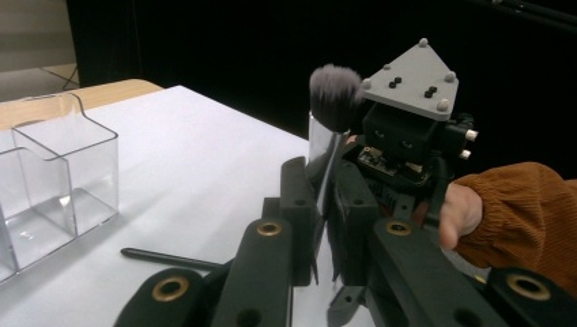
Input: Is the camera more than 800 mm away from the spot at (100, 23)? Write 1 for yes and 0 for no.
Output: 1
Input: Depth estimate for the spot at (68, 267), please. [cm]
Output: The spot at (68, 267) lies at roughly 22.4 cm from the camera.
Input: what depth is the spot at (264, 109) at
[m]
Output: The range from the camera to the spot at (264, 109) is 1.112 m.
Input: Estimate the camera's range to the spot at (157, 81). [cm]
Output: The distance from the camera to the spot at (157, 81) is 133.2 cm.
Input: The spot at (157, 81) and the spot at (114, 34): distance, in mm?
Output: Straight-line distance, the spot at (157, 81) to the spot at (114, 34): 234 mm.
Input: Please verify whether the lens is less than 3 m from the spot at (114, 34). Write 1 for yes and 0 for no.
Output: 1
